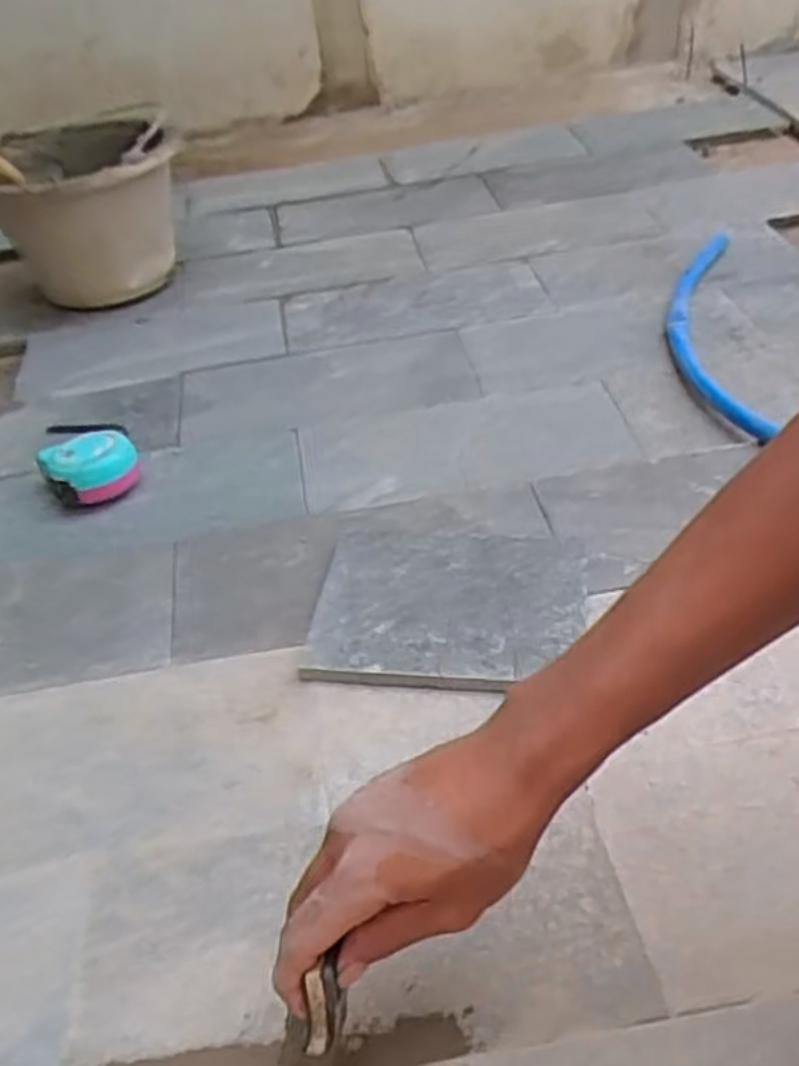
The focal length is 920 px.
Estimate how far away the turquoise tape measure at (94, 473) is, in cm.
83.0
